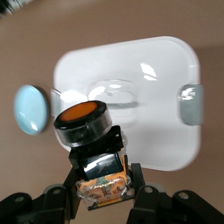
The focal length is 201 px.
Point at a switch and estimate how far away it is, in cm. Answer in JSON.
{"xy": [81, 123], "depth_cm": 12.2}
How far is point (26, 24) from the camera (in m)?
0.773
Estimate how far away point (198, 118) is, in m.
0.318
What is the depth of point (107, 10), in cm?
58.0
